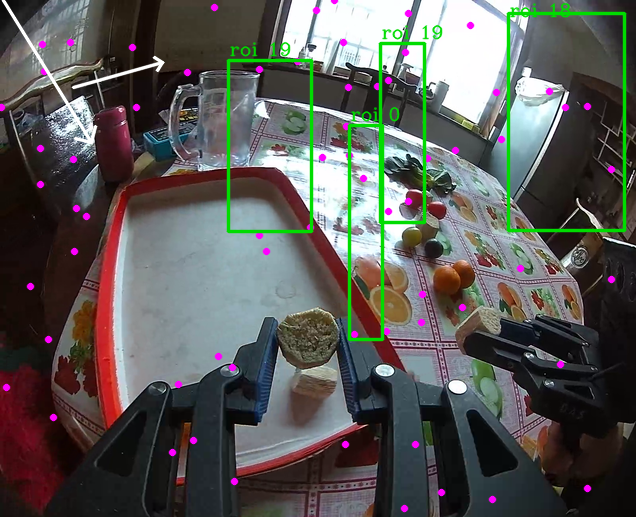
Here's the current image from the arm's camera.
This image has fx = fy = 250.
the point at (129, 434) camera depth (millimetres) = 45
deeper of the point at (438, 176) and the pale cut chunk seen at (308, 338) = point at (438, 176)
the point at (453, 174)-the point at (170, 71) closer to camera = point at (453, 174)
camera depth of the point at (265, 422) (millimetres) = 140
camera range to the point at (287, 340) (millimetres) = 102
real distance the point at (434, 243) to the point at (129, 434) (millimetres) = 337
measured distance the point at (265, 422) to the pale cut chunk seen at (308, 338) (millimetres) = 90
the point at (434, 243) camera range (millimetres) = 289
